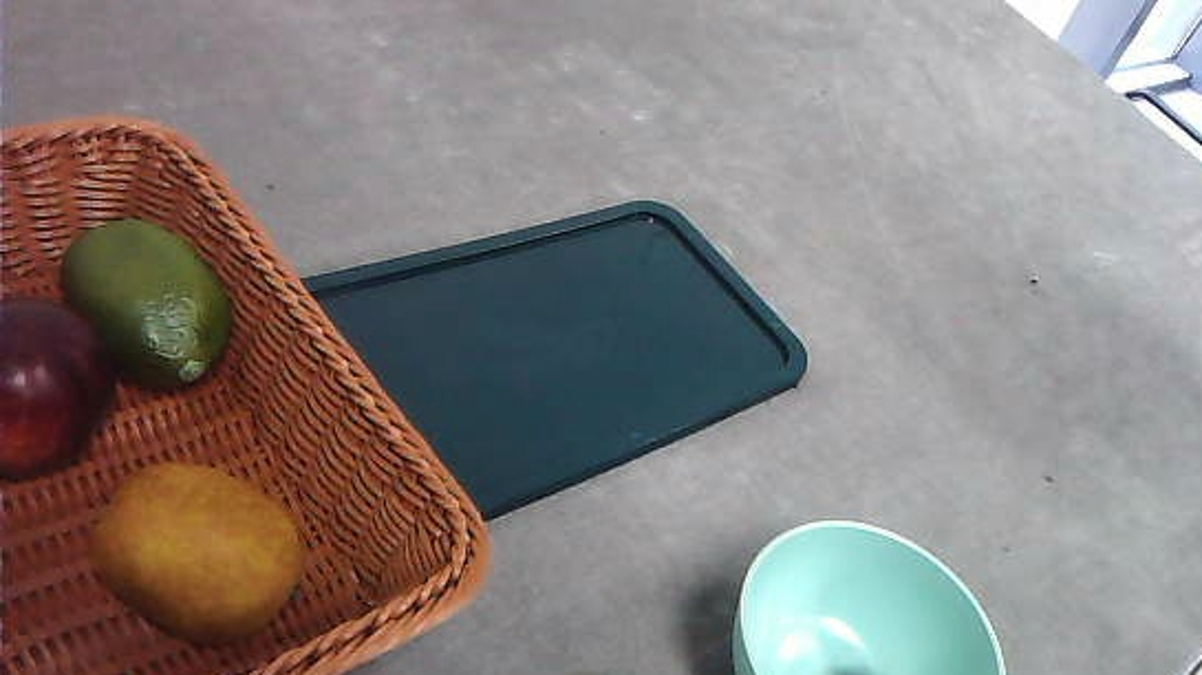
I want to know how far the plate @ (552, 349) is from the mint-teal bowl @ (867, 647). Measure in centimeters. 22.6 centimeters
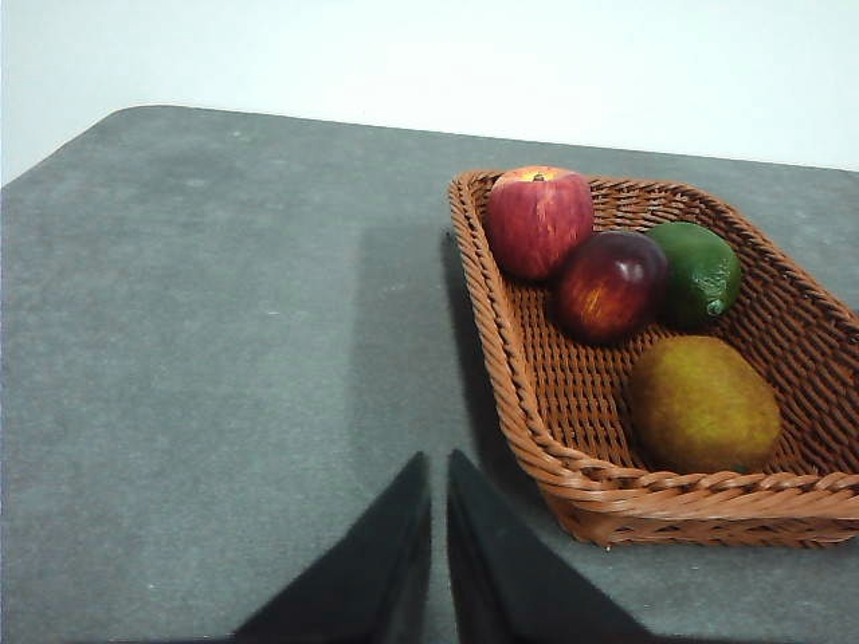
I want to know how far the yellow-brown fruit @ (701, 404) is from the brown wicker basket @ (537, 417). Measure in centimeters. 8.1 centimeters
